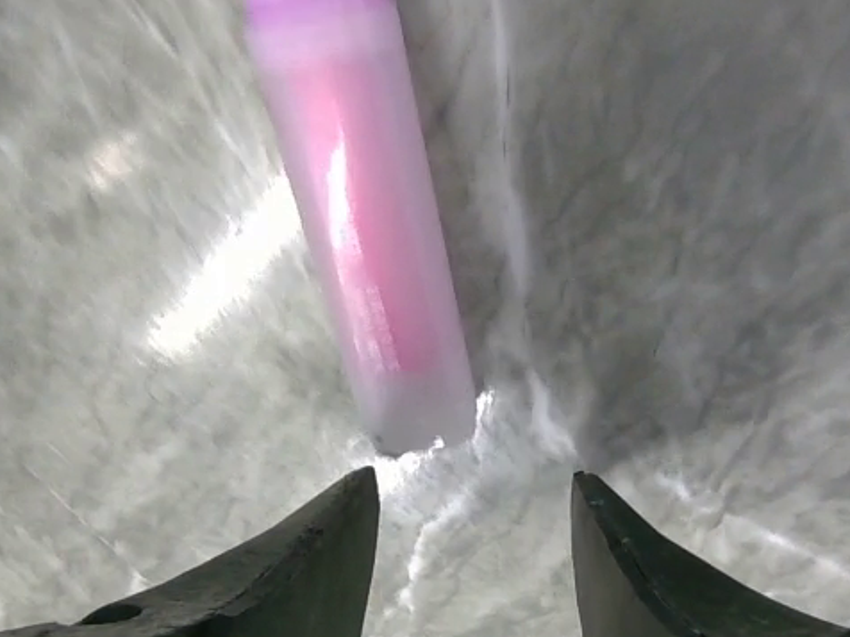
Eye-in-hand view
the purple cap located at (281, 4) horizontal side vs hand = left
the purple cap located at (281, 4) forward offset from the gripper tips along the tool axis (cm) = 2.6
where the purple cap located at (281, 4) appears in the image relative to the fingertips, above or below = above
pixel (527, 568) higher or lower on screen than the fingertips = lower
